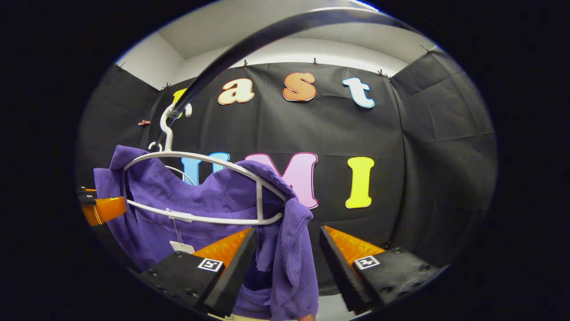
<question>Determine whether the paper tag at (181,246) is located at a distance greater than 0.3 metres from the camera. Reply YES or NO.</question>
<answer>NO</answer>
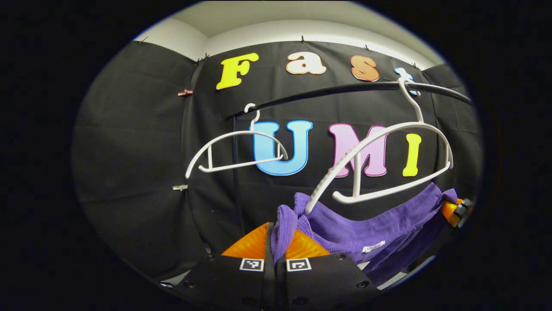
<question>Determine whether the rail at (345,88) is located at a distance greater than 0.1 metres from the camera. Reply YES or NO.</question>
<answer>YES</answer>
